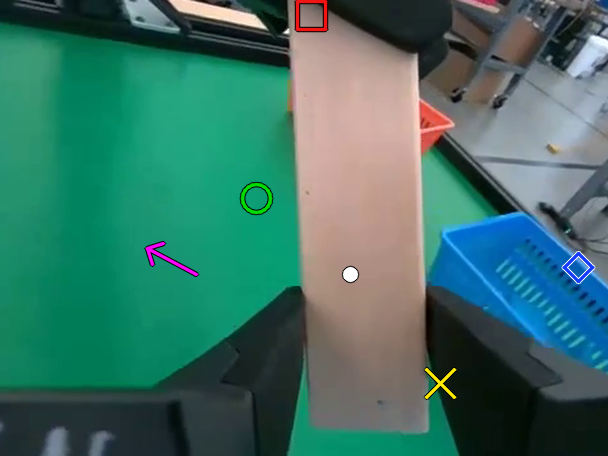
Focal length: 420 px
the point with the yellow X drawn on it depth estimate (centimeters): 9.0
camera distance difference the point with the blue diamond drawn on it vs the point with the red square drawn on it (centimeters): 20.3
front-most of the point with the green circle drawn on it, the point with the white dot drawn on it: point with the white dot drawn on it
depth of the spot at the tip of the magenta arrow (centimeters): 25.4
